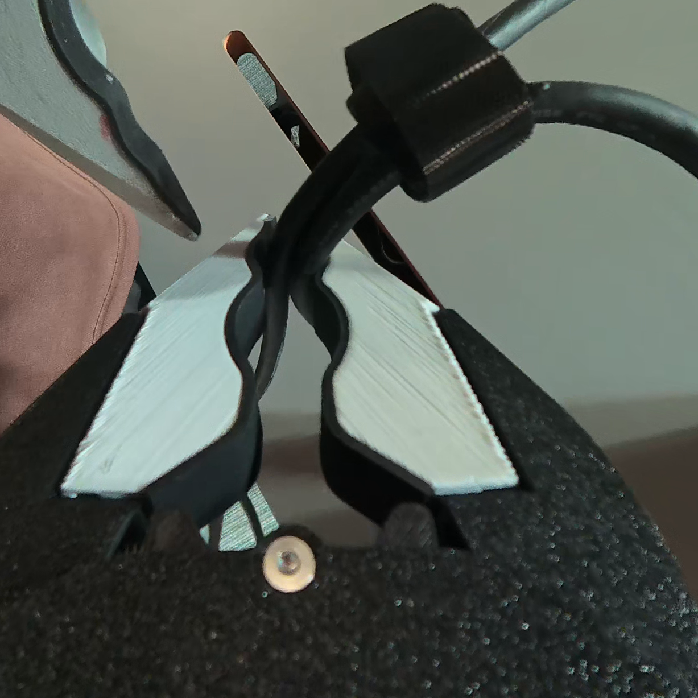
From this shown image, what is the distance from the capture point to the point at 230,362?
84 mm

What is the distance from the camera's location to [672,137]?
0.09m

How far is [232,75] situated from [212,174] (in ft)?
0.29

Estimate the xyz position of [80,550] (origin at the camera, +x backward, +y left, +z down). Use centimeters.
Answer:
(-5.8, 3.3, 2.4)

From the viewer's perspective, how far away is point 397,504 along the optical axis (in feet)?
0.24

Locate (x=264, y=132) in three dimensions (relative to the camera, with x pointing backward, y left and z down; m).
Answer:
(-0.339, 0.069, -0.175)

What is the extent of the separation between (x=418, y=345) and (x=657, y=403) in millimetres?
275

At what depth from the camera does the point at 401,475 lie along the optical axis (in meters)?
0.07

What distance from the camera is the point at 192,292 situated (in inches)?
3.84

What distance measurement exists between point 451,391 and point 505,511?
0.068 feet

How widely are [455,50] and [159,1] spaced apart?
424 millimetres

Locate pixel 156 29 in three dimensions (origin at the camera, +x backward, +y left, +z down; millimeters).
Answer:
(-349, 172, -286)

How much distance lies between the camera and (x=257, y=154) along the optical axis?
1.112ft

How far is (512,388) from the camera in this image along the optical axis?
0.09m

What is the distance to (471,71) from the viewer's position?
2.83 inches

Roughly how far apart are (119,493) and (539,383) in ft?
0.96

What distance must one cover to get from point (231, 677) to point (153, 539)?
0.062ft

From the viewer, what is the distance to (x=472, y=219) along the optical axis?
31.9 cm
